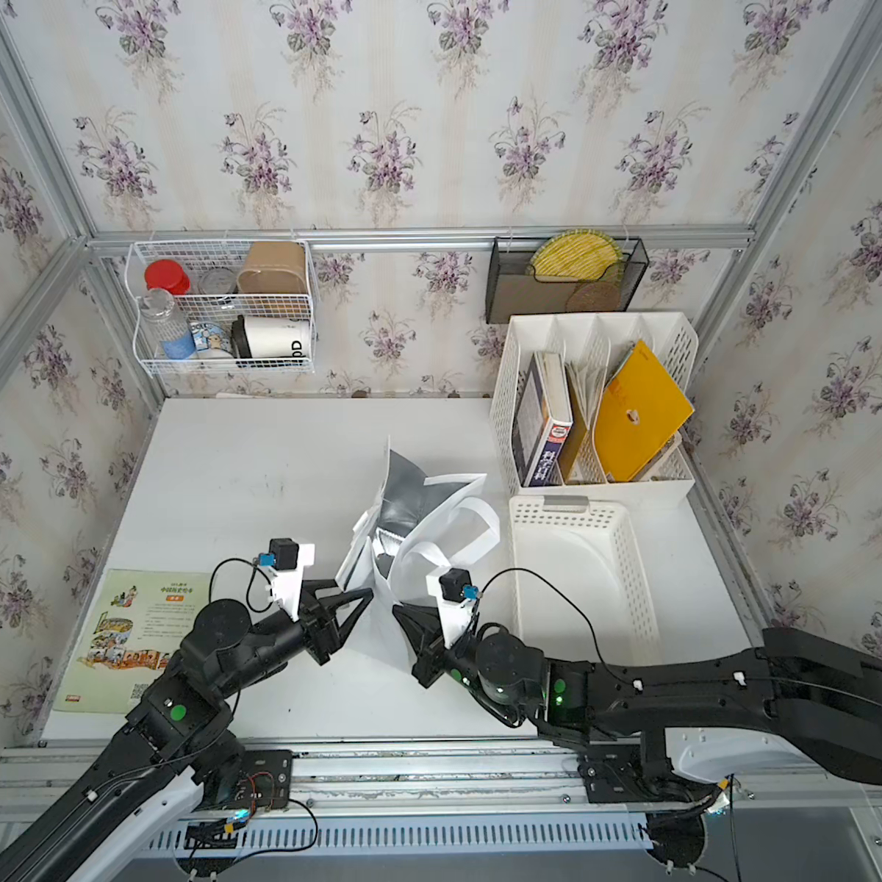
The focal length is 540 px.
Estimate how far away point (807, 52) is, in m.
0.78
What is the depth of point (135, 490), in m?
1.08
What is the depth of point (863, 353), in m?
0.80
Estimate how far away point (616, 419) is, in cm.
101.6
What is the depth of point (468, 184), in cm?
92.6
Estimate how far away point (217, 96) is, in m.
0.82
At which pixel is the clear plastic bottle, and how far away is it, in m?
(166, 331), 0.928 m
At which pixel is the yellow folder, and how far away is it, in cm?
(642, 409), 98.8 cm
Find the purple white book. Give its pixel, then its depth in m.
(539, 434), 0.890 m
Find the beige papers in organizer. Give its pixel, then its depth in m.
(588, 382), 0.930 m
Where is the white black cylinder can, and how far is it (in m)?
(266, 336), 0.951 m
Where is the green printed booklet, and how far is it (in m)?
(137, 620), 0.896 m
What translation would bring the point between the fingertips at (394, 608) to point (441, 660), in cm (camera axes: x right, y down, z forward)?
5.8, 4.0, -7.7
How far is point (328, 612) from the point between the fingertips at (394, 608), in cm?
13.2
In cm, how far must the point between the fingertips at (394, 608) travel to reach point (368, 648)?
15.4
